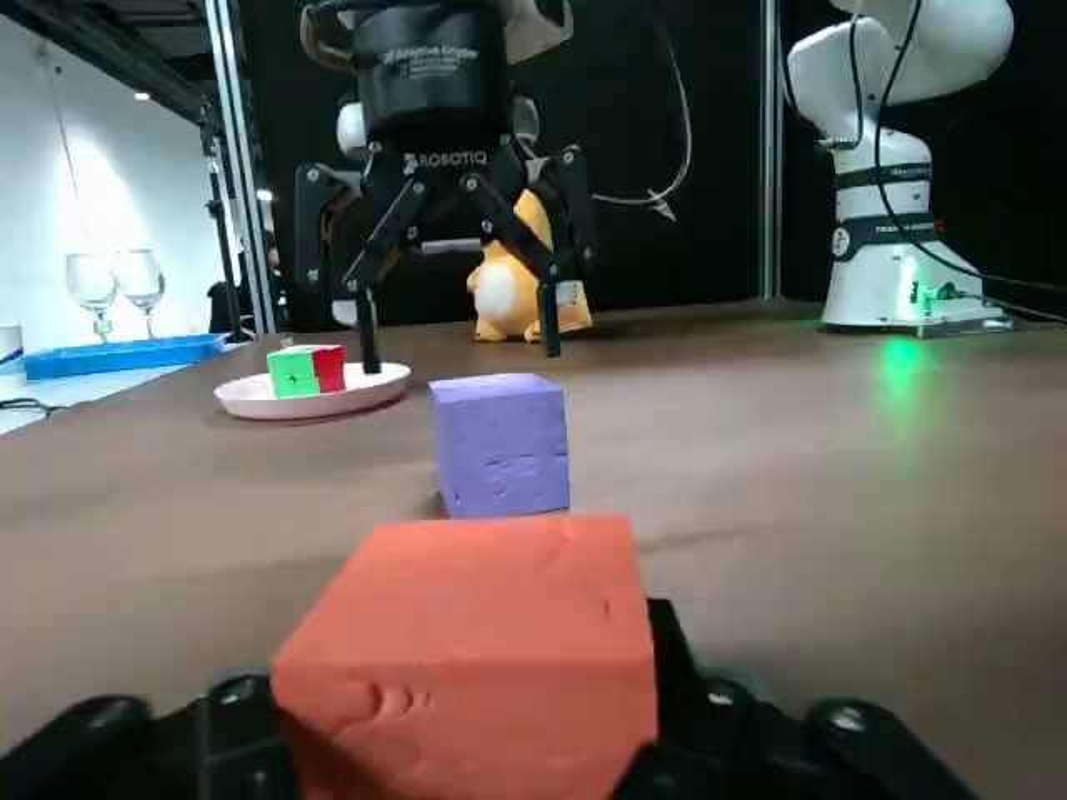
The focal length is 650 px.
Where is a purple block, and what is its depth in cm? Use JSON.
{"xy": [497, 424], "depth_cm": 30.2}
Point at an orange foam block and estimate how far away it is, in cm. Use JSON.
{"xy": [472, 659], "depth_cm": 10.0}
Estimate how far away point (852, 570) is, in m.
0.24
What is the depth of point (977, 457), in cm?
35.6
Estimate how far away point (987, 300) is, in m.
0.77
